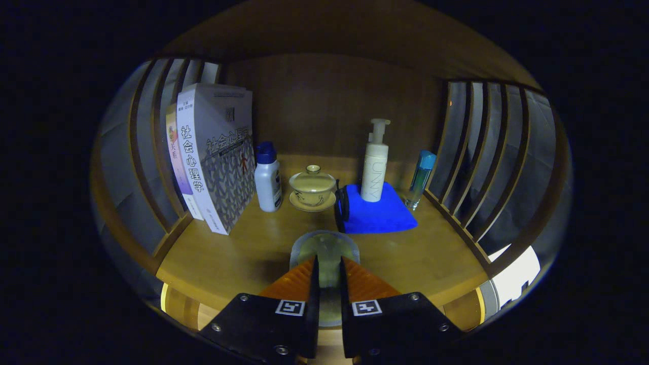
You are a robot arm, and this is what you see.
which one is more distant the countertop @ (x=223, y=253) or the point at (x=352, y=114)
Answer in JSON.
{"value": "point at (x=352, y=114)"}
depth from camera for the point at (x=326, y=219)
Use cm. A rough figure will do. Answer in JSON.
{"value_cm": 29}
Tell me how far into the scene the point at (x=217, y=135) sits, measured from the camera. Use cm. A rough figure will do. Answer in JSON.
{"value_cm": 18}
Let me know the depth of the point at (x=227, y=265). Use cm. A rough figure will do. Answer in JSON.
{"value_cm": 17}
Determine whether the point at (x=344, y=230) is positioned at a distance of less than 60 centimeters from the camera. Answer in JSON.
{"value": true}
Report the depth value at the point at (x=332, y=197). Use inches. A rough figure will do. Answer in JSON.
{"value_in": 13}
